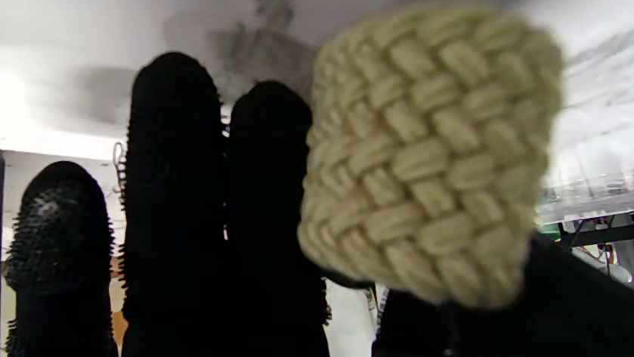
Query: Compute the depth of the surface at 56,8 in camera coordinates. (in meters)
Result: It's about 0.066m away.
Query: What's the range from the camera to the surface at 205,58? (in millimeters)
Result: Looks like 87mm.
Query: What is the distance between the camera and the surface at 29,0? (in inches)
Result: 2.5in.
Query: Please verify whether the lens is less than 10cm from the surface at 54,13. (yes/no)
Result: Yes.
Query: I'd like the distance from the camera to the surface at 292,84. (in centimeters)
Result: Around 10.7cm.
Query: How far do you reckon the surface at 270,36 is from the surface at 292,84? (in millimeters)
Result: roughly 23mm
